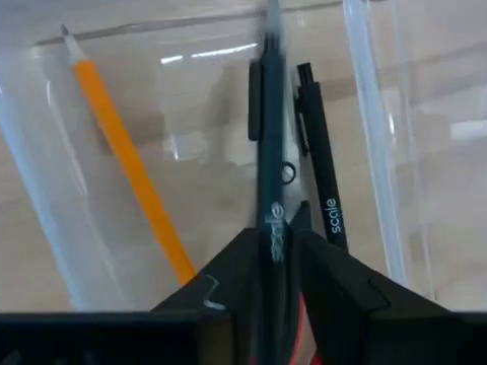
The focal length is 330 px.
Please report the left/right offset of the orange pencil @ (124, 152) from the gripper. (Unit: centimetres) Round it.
left by 6 cm
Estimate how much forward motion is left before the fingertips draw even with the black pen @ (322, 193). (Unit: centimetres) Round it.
around 5 cm
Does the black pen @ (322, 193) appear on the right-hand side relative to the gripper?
yep
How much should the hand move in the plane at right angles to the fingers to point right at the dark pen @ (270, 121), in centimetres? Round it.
left by 0 cm, then up by 3 cm
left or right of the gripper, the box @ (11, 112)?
left
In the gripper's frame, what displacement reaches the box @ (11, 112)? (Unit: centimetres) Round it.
left by 10 cm, then up by 4 cm, then forward by 3 cm
